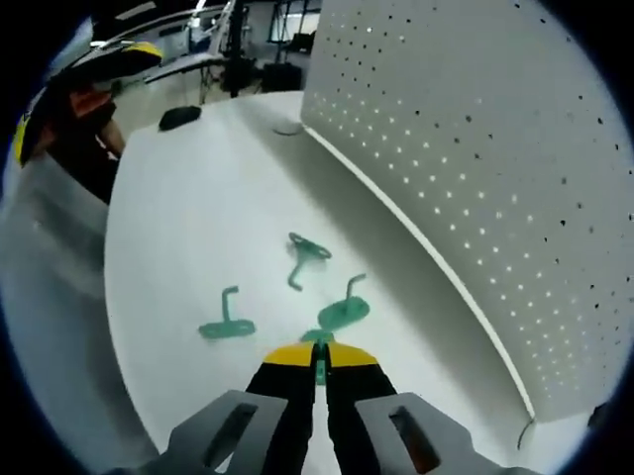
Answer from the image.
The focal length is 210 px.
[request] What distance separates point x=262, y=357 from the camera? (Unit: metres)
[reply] It's 0.143 metres away.
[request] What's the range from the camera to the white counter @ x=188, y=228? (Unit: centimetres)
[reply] Estimated at 19.3 centimetres.
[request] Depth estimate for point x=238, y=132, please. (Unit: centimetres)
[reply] Roughly 31.1 centimetres.
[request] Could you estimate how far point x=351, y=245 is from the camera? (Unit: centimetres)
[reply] Maybe 21.8 centimetres.
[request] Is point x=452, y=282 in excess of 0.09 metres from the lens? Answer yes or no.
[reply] Yes
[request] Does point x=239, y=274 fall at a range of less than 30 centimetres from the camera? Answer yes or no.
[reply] Yes
